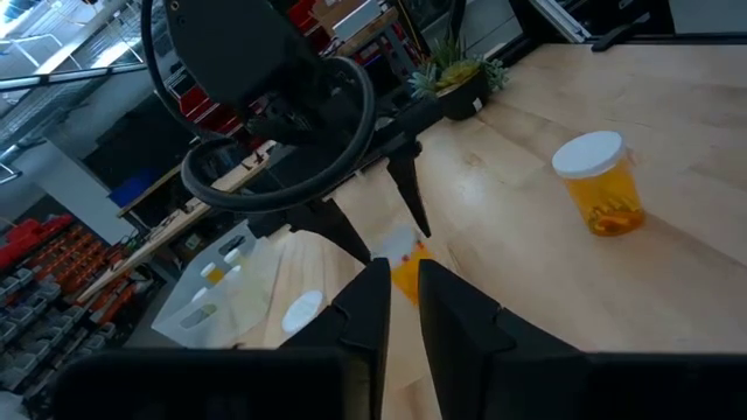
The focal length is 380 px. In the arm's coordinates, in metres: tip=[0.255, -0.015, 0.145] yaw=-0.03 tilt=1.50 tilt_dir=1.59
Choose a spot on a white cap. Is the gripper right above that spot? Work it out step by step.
White cap: pixel (587, 156)
Where the gripper would land: below the picture
Gap right in the picture ≈ 0.104 m
Gap up in the picture ≈ 0.156 m
Picture right, in the arm's axes = (cos(yaw), sin(yaw)) = (cos(-0.03), sin(-0.03)) = (1.000, -0.030)
Picture up, in the arm's axes = (-sin(yaw), cos(yaw)) = (0.030, 1.000)
Move = gap right * picture right + gap up * picture up = 0.104 * (1.000, -0.030) + 0.156 * (0.030, 1.000) = (0.109, 0.153) m
New position = tip + move = (0.255, -0.015) + (0.109, 0.153) = (0.364, 0.138) m
Length of the move = sqrt(0.109^2 + 0.153^2) = 0.188 m
Lined up (within 0.02 m)? 0.188 >= 0.02, so no
